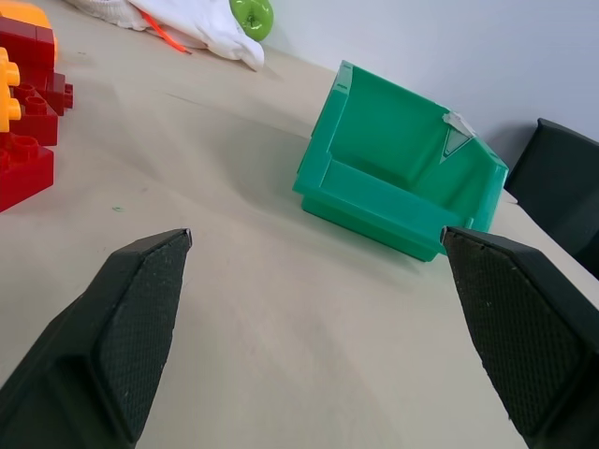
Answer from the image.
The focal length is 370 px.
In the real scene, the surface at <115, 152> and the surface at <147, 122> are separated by 2.3 inches, point to point.
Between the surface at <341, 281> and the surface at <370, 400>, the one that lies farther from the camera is the surface at <341, 281>.
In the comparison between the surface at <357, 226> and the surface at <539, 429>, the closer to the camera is the surface at <539, 429>.
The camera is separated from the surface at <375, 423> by 6.1 inches.
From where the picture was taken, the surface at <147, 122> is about 11.2 inches away.
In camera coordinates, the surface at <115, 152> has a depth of 9.3 inches.
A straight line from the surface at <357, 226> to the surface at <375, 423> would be 5.4 inches long.
